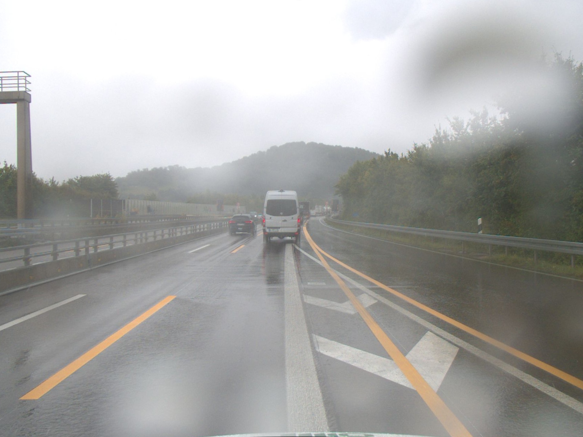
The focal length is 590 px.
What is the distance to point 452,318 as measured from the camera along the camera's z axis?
872cm

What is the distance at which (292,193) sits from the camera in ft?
98.3

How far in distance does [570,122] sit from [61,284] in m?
18.8

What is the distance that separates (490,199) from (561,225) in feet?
23.0

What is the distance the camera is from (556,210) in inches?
907

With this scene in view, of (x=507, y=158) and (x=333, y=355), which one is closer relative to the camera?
(x=333, y=355)

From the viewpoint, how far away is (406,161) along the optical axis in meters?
47.6

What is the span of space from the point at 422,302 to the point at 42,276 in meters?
7.99

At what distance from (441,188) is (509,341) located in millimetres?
32458

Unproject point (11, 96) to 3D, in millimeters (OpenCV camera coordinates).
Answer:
(-14998, -6239, 31637)

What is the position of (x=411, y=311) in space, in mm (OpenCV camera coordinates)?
(1891, 1401, 9266)

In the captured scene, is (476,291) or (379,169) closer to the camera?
(476,291)

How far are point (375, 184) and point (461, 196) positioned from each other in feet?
97.0

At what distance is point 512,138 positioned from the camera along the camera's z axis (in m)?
27.9

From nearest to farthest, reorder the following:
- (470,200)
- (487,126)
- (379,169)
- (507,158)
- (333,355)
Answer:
(333,355)
(507,158)
(470,200)
(487,126)
(379,169)

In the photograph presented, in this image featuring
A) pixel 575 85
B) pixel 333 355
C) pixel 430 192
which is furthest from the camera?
pixel 430 192

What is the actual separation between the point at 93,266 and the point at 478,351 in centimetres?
1205

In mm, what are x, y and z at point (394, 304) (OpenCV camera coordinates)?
(1767, 1414, 10142)

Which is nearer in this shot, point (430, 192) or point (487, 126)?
point (487, 126)

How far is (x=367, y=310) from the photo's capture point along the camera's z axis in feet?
31.4

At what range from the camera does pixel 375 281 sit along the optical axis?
1341 cm

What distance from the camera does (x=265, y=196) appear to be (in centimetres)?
2998

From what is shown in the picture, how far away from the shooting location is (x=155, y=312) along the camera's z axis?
9.30 metres
